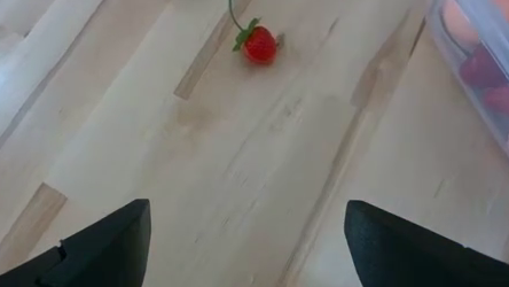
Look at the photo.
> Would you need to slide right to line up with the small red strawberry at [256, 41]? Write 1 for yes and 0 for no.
1
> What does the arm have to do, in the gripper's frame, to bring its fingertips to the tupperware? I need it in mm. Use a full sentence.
The TCP reaches the tupperware after a tool-frame translation of 131 mm right, 33 mm up and 84 mm forward.
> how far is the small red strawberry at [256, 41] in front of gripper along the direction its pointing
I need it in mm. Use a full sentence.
The along-axis distance from the fingertips to the small red strawberry at [256, 41] works out to 161 mm.
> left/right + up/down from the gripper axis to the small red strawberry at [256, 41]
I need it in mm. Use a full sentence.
The alignment correction needed for the small red strawberry at [256, 41] in the tool frame is 17 mm right and 39 mm up.
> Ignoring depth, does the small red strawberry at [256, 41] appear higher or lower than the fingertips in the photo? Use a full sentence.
The small red strawberry at [256, 41] is higher in the photo.
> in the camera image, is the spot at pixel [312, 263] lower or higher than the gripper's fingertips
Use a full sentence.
The spot at pixel [312, 263] is lower in the camera image.
